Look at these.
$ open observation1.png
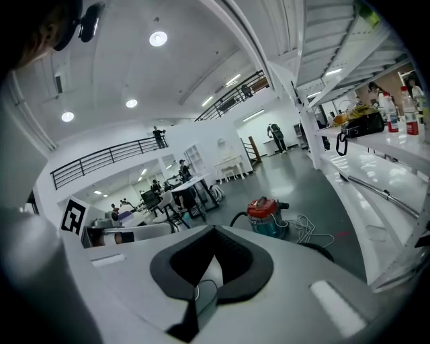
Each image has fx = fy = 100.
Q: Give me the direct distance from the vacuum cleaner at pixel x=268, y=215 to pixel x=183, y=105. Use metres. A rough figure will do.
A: 8.3 metres
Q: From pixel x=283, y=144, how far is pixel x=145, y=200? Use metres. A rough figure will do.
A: 6.2 metres
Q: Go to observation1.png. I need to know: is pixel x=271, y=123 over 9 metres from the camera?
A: nope
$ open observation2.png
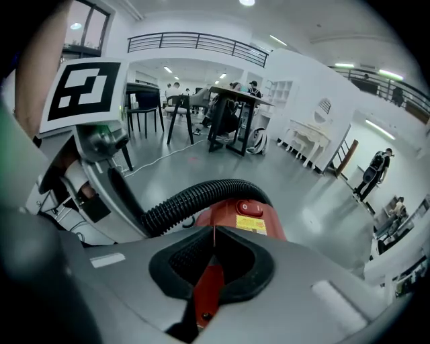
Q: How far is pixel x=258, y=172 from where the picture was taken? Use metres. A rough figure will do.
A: 1.2 metres
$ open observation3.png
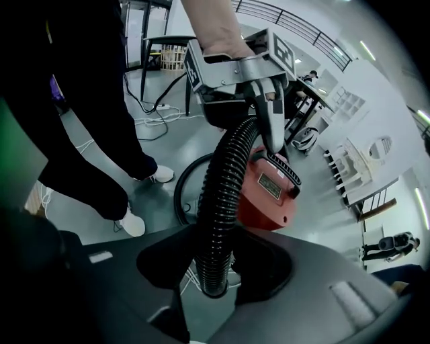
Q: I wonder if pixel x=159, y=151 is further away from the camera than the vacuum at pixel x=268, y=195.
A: yep
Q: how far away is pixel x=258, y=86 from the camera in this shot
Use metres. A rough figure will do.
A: 0.1 metres
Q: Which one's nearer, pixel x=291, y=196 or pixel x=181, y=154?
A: pixel x=291, y=196
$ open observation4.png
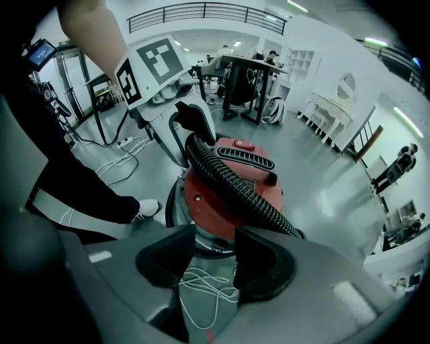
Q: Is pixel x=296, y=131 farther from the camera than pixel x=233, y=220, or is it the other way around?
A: pixel x=296, y=131
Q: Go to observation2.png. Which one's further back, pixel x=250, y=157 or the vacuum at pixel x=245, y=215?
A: pixel x=250, y=157
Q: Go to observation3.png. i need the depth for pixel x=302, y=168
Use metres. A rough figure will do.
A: 1.1 metres
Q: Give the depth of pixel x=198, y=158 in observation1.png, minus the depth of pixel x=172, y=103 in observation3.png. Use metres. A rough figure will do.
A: 3.3 metres
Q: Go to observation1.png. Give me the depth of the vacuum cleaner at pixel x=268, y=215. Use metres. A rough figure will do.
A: 0.7 metres
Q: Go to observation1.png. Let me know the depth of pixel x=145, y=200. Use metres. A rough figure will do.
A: 3.0 metres
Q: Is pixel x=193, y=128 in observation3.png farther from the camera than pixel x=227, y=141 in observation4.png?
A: yep
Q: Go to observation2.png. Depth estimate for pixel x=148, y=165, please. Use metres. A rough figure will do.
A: 0.9 metres
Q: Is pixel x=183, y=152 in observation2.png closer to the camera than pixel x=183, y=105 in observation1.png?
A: yep
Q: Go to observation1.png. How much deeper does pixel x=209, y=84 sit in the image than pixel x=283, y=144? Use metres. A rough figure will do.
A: 1.3 metres
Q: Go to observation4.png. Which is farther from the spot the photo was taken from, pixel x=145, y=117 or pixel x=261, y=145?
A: pixel x=261, y=145
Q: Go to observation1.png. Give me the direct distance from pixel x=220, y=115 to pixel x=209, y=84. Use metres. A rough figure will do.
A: 3.0 metres
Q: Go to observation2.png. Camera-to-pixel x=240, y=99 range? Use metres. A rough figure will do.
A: 1.1 metres
